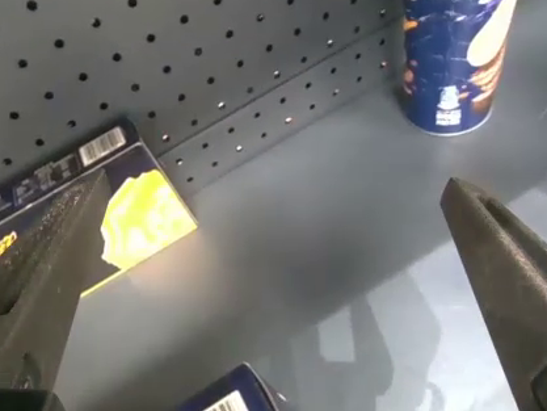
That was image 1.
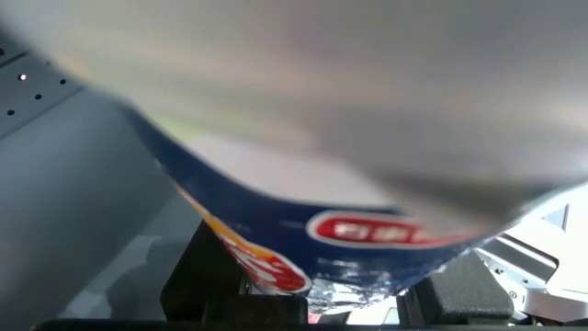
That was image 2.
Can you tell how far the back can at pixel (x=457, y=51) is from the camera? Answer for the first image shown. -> It's 0.292 metres away.
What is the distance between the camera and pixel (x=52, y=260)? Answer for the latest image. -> It's about 0.221 metres away.
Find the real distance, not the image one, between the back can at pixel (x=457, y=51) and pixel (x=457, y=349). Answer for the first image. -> They're about 0.189 metres apart.
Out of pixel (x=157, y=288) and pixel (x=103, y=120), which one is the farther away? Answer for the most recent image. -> It would be pixel (x=103, y=120).
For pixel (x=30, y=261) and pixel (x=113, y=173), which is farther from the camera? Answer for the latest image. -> That's pixel (x=113, y=173).
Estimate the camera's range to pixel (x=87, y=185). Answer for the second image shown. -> Around 0.254 metres.
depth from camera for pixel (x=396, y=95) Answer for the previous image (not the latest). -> About 0.393 metres from the camera.
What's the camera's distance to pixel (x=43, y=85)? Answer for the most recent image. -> I'd estimate 0.270 metres.
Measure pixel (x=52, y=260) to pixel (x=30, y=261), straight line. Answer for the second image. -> Estimated: 0.014 metres.
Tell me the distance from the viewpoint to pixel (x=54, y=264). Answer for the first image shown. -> Pixel (x=54, y=264) sits about 0.085 metres away.
